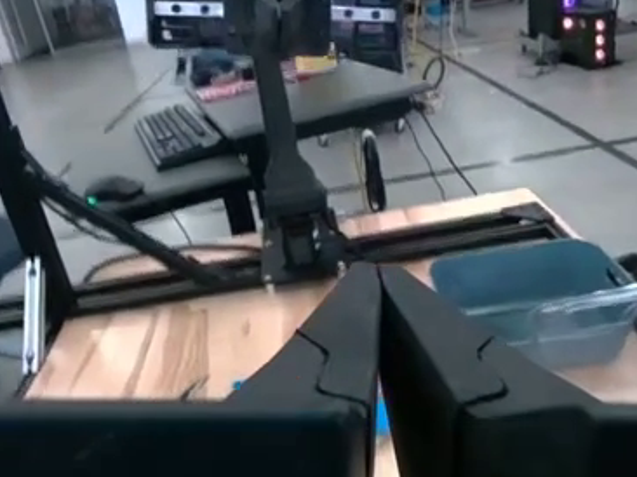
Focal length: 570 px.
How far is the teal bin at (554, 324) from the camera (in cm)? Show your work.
Actual size ≈ 17.4 cm
Opposite edges: (487, 251), (623, 342)
Size in the image = √((623 − 487)² + (342 − 251)²) = 164 px
Depth = focal length × actual size ÷ size in the image = 570 × 17.4 ÷ 164 = 60.5 cm
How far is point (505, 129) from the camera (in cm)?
391.0
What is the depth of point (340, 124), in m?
1.210
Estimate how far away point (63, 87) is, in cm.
492.9
